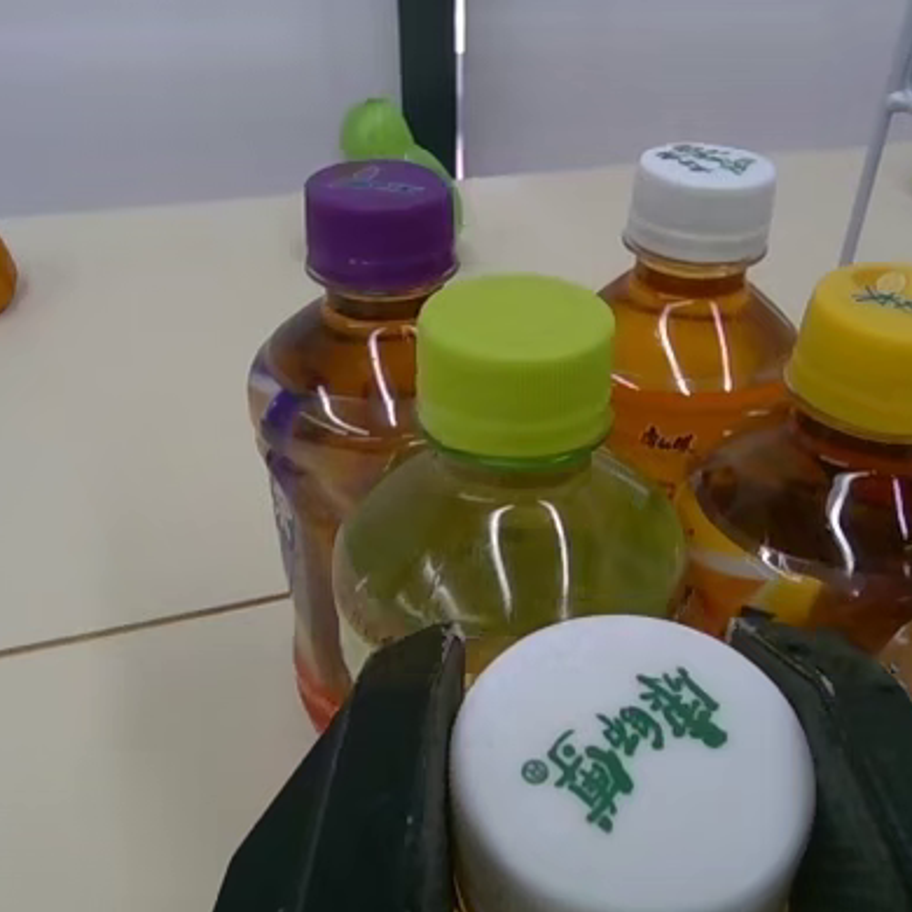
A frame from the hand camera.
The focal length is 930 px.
If the picture were flipped upside down, would the purple-cap bottle at pixel 380,216 be above the purple-capped bottle at pixel 333,375?

No

If the photo were cut vertically halfway between the purple-capped bottle at pixel 333,375 and the green-capped bottle at pixel 513,527, would the green-capped bottle at pixel 513,527 be on the left or right piece?

Right

To correct an aim that landed on the green-capped bottle at pixel 513,527 when the purple-capped bottle at pixel 333,375 was the target, which way in the image should it move, right or left?

Left

